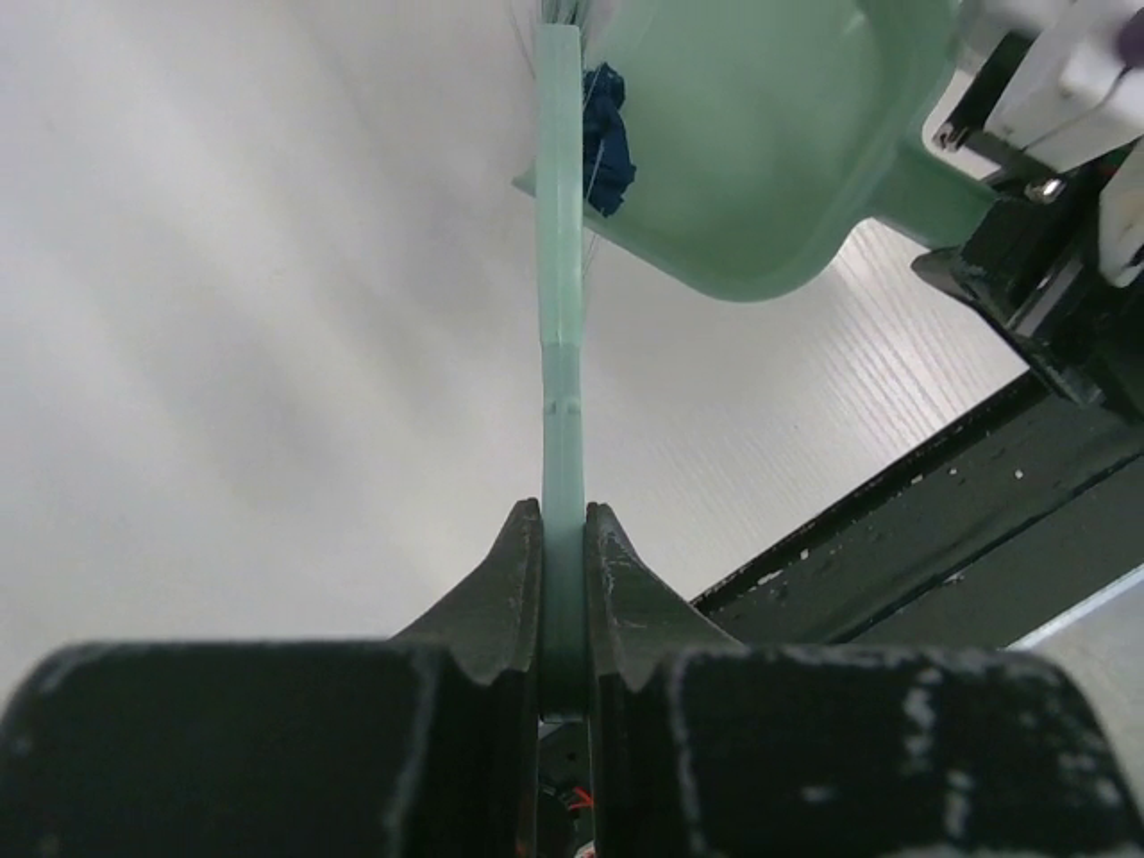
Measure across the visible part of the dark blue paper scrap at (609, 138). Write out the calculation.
True size ≈ 5.7 cm
Opposite edges: (609, 67), (609, 215)
Size in the image = 215 − 67 = 148 px
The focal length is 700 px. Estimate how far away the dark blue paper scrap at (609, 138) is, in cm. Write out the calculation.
Depth = focal length × true size ÷ size in the image = 700 × 5.7 ÷ 148 = 27.0 cm
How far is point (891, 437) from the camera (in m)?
0.40
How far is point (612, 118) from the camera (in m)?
0.28
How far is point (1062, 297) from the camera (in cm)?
15.4
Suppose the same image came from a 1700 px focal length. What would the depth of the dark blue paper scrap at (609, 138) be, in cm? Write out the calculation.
Depth = focal length × true size ÷ size in the image = 1700 × 5.7 ÷ 148 = 65.5 cm
